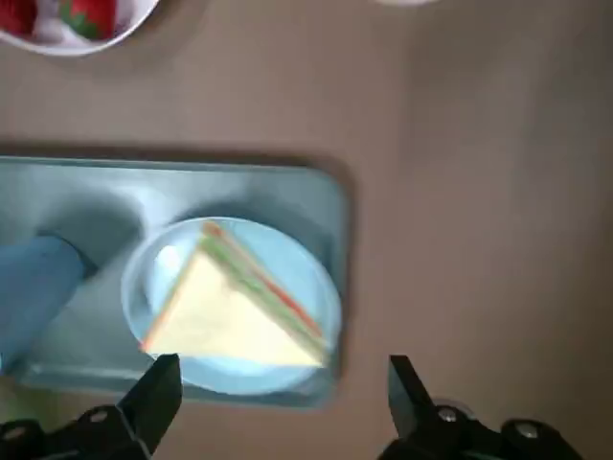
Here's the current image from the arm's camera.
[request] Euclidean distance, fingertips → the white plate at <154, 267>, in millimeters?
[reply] 207 millimeters from the fingertips.
